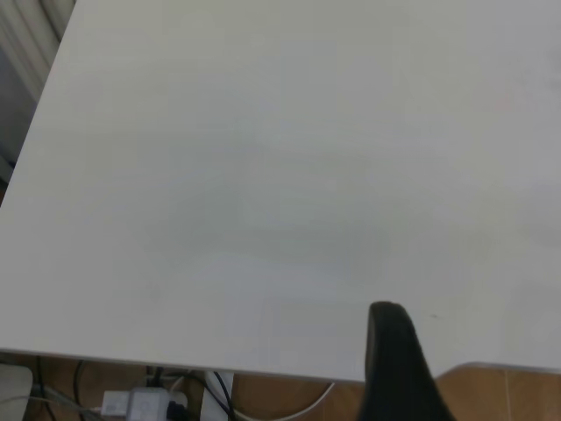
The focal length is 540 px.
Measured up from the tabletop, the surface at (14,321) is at 0 inches.
